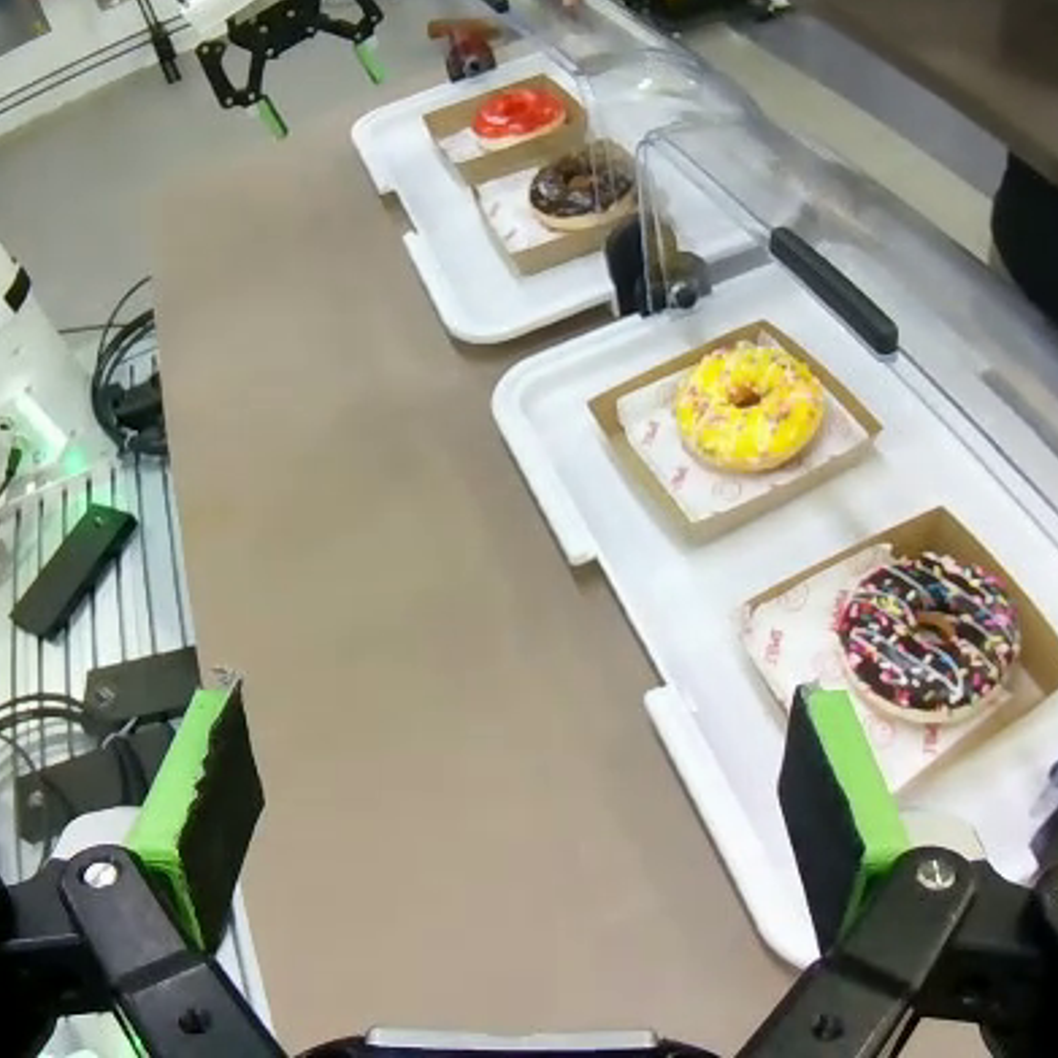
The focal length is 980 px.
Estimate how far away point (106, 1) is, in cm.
361.7
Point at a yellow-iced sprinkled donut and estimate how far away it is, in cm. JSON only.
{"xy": [750, 407], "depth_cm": 59.3}
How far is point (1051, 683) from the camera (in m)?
0.414
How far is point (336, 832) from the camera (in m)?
0.497
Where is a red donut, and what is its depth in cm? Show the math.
Pixel: (523, 112)
Endpoints: (473, 129), (560, 100)
Size in pixels = sqrt((560 - 473)**2 + (129 - 100)**2) = 92 px
Real size ~ 9.2 cm
Depth = focal length * real size / size in pixels = 980 * 9.2 / 92 = 98.0 cm
